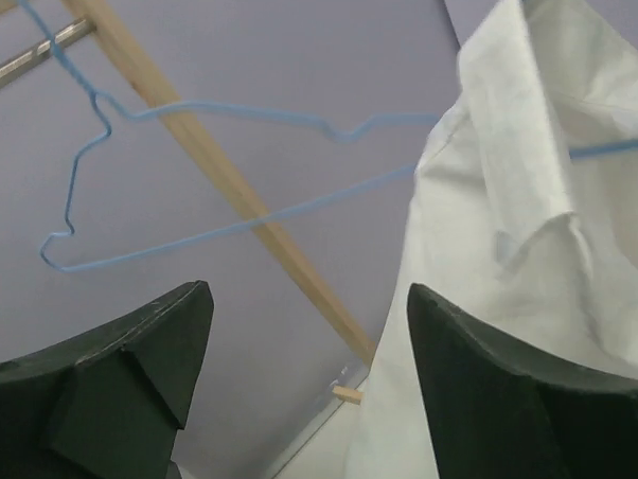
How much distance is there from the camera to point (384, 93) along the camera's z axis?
0.594 metres

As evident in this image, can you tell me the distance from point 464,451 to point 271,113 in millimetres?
483

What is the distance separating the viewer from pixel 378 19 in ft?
1.841

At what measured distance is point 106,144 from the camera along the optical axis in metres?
0.434

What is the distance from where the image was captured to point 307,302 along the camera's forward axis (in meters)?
0.613

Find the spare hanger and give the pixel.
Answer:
(212, 108)

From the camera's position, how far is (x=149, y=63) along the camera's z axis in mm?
294

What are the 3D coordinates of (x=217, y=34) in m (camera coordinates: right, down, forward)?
(-0.114, -0.230, 0.464)

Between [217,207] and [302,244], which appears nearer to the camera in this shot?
[217,207]

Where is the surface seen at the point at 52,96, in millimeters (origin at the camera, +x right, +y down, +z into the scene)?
(-262, -140, 405)

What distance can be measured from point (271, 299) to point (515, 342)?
1.654 feet

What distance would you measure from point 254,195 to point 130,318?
26.0cm

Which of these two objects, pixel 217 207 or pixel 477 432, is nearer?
pixel 477 432

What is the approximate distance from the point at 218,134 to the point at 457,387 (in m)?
0.453

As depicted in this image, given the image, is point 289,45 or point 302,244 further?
point 302,244

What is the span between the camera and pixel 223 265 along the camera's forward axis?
53.1cm

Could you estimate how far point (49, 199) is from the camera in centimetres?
42.1

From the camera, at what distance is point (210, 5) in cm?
45.4
